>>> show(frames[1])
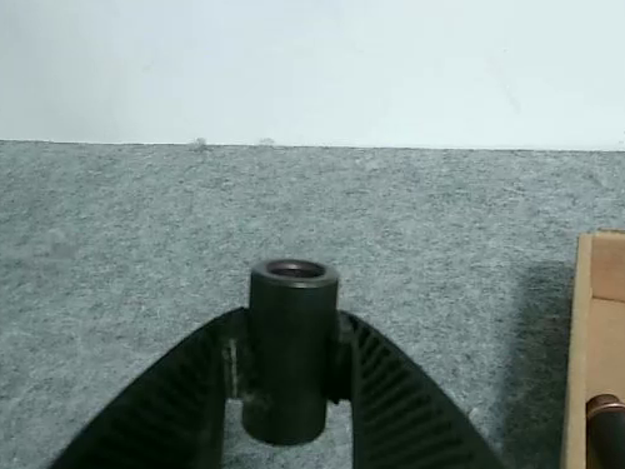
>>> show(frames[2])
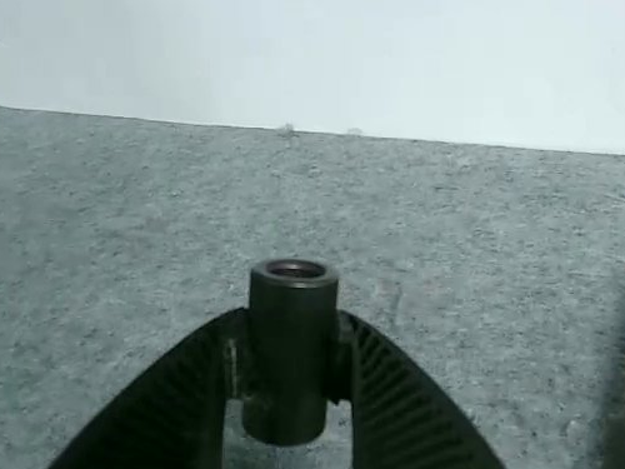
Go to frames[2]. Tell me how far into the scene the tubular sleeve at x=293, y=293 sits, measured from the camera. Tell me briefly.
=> Close to 11.8cm.
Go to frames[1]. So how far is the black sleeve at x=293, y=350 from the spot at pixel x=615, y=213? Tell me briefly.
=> It's about 30.0cm.
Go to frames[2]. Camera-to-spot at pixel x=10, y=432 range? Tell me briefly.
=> Its depth is about 26.4cm.
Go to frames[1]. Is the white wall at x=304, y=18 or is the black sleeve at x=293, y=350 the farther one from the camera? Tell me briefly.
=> The more distant is the white wall.
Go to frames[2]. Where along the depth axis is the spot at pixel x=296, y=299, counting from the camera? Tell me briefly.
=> I'd say 11.9cm.
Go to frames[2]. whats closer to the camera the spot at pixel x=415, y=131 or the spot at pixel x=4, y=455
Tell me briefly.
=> I'd say the spot at pixel x=4, y=455.
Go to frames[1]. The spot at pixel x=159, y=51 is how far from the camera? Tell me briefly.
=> The depth is 45.5cm.
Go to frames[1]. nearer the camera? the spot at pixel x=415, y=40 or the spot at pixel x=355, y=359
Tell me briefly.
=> Looks like the spot at pixel x=355, y=359.
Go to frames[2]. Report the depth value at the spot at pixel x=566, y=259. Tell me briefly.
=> Approximately 31.8cm.
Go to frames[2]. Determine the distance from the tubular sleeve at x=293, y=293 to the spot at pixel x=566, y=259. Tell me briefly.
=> Close to 24.8cm.
